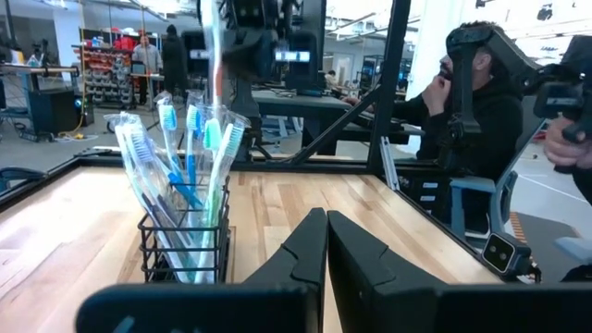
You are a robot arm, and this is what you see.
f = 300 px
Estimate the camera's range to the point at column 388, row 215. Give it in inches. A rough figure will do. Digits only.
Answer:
23
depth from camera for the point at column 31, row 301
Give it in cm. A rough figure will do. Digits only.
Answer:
31
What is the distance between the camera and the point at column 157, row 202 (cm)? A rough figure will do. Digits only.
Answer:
30
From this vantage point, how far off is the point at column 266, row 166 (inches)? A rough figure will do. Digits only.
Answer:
30
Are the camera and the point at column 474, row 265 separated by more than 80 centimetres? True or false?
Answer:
False
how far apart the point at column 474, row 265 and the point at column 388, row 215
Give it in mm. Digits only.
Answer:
177
